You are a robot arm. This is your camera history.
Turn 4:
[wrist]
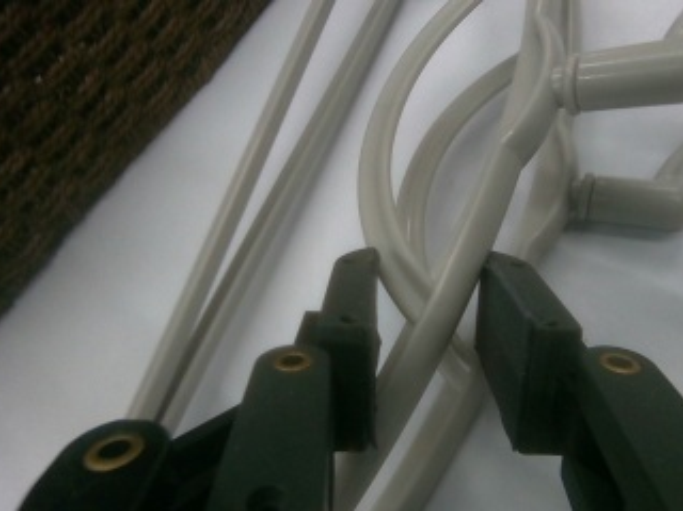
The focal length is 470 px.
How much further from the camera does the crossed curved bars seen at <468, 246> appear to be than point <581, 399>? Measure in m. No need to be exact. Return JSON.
{"answer_m": 0.03}
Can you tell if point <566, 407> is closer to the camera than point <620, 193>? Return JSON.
{"answer": true}
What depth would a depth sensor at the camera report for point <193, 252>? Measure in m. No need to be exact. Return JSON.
{"answer_m": 0.20}
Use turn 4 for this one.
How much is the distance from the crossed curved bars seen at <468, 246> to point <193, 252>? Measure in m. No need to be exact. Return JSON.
{"answer_m": 0.14}
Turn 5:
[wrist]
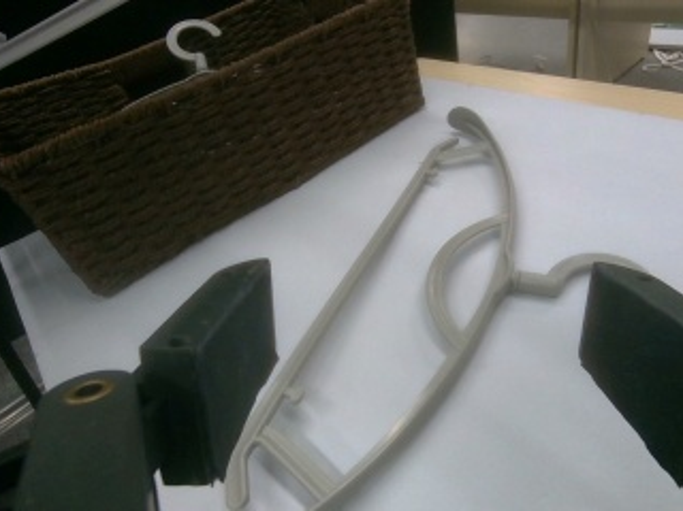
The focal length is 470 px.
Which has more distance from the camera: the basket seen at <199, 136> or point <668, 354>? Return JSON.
{"answer": "basket seen at <199, 136>"}
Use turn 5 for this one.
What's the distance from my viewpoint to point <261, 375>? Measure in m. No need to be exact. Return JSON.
{"answer_m": 0.09}
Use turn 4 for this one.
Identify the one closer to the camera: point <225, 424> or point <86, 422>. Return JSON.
{"answer": "point <225, 424>"}
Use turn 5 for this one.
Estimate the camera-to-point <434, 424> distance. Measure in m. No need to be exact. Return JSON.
{"answer_m": 0.23}
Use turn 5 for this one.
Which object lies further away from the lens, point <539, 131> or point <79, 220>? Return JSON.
{"answer": "point <539, 131>"}
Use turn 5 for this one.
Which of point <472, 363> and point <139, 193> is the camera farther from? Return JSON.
{"answer": "point <139, 193>"}
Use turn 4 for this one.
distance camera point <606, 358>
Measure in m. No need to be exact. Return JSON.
{"answer_m": 0.07}
